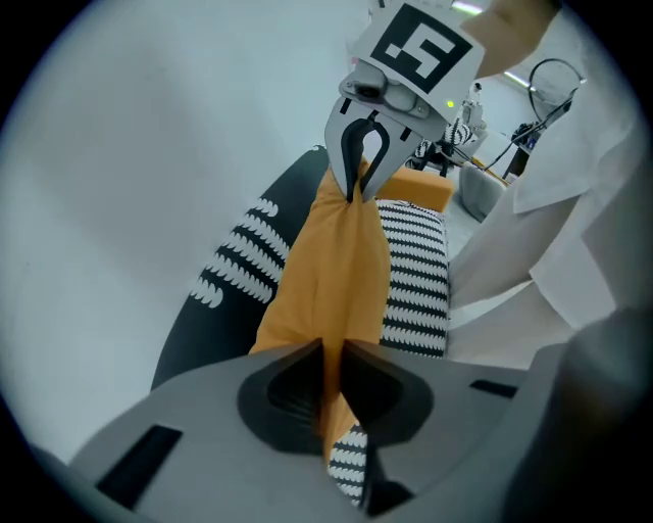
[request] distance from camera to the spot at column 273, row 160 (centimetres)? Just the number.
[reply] 41.9
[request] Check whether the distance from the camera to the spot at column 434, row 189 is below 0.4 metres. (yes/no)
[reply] No.
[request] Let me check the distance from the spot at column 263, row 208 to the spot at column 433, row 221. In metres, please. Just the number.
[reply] 0.758
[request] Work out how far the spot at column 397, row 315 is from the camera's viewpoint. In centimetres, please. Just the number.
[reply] 46.9
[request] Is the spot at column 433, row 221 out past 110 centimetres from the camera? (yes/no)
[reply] No.
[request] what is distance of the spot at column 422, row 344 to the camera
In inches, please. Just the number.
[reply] 16.3
